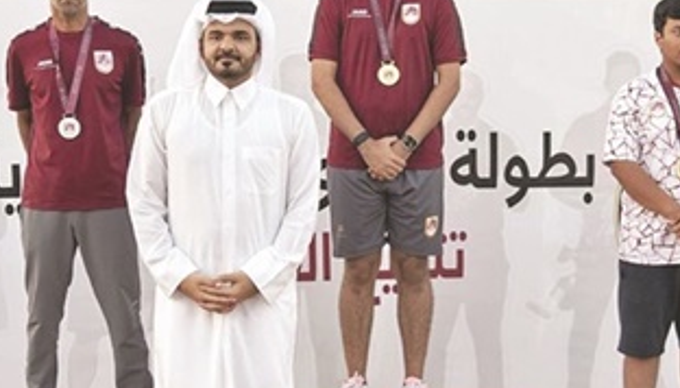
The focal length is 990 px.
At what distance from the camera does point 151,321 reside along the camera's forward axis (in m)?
4.16

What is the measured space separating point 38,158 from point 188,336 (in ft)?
2.66

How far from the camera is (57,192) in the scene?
3.13 meters

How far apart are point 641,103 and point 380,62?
84cm

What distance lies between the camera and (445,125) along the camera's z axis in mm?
4381

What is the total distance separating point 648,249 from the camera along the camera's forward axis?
3271 millimetres

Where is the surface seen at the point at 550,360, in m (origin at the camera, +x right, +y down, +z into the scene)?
(0.93, 0.74, 4.46)

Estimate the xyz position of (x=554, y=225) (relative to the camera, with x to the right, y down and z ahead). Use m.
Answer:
(0.94, 0.14, 4.46)

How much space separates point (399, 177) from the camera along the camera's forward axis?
333 centimetres

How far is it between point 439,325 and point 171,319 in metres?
1.77

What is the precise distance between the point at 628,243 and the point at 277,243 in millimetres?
1186

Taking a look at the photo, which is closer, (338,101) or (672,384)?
(338,101)

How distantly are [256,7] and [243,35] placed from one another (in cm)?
9

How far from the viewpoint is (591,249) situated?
448 cm

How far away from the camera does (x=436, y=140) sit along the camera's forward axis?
3410 millimetres

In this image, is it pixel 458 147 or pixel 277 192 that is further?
pixel 458 147

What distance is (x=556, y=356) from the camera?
176 inches

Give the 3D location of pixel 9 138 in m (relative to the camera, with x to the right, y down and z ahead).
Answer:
(-1.40, -0.24, 4.10)

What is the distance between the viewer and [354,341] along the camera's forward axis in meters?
3.47

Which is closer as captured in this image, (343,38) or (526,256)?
(343,38)

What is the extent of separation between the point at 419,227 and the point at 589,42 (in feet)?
5.07
